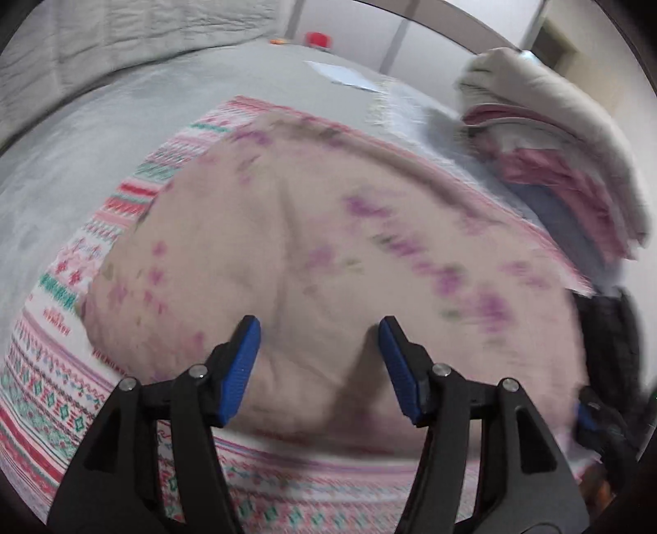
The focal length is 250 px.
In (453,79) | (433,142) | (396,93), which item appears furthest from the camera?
(453,79)

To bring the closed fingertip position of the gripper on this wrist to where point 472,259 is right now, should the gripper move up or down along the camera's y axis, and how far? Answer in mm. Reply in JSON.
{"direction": "up", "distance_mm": 34}

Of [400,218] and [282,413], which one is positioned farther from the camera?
[400,218]

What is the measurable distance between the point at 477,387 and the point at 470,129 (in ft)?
2.68

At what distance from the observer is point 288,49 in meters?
0.84

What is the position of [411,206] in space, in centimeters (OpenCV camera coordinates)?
(9.4, -5.3, 23.8)

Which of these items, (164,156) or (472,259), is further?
(164,156)

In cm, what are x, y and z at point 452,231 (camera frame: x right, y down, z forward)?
(14.0, -2.8, 23.7)

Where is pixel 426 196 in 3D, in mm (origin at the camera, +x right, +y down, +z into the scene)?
(120, -70, 259)

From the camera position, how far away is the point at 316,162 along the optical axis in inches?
9.35

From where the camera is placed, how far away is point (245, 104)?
401 millimetres

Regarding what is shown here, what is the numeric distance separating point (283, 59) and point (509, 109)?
765 millimetres

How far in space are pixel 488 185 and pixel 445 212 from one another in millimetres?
412

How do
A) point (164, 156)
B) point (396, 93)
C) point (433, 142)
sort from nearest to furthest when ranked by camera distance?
point (164, 156) → point (433, 142) → point (396, 93)

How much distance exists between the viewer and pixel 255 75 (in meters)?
0.53

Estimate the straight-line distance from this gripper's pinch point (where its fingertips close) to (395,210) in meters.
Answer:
0.14

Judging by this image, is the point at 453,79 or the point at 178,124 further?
the point at 453,79

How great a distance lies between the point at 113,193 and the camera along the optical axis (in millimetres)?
216

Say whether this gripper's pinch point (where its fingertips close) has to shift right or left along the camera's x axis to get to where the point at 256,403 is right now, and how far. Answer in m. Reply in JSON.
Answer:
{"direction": "left", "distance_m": 0.033}

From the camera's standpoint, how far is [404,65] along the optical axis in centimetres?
140.4

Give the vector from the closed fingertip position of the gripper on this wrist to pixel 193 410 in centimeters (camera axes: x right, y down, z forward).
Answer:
(-3.5, 0.8, -7.5)

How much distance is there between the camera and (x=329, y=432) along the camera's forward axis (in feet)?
0.38

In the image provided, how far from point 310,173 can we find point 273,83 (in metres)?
0.47

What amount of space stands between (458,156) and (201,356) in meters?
0.69

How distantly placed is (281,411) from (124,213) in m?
0.24

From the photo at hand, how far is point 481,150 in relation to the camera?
53.9cm

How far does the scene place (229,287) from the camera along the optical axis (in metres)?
0.14
